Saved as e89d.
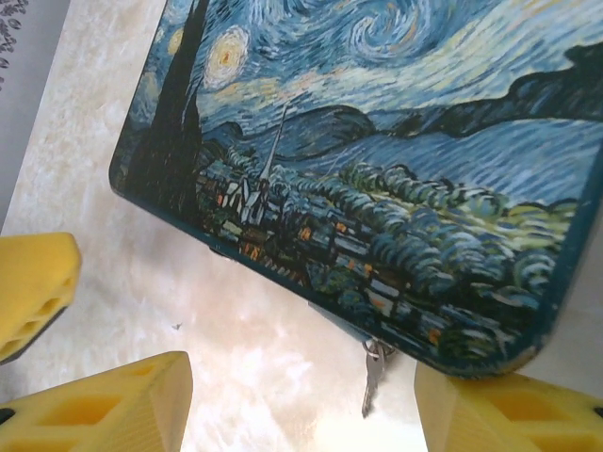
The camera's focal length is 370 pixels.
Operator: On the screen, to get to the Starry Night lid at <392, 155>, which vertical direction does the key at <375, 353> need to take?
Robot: up
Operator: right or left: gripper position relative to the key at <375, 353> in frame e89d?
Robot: left
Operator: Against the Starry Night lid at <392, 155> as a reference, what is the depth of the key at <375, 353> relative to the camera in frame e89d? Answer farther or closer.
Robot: farther
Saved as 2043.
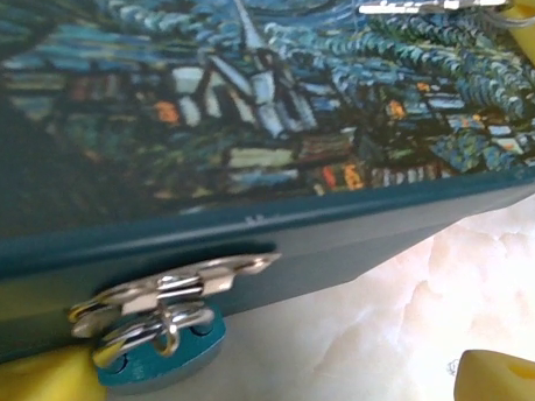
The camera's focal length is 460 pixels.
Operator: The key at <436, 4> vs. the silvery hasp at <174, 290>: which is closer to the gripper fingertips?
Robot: the silvery hasp
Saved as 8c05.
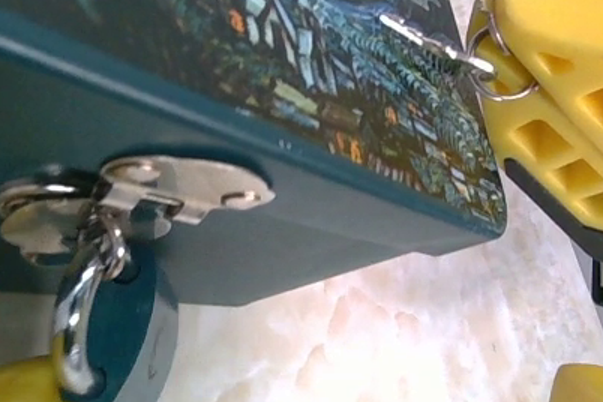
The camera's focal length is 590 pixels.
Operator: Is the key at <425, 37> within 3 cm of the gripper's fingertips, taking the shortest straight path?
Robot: nope
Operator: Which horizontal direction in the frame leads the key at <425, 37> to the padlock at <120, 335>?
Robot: left
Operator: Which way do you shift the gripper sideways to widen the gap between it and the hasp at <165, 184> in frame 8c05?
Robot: right
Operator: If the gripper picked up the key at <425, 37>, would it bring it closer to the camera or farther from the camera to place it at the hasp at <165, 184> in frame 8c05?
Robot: closer
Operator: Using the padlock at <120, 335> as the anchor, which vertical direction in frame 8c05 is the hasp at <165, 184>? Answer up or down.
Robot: up
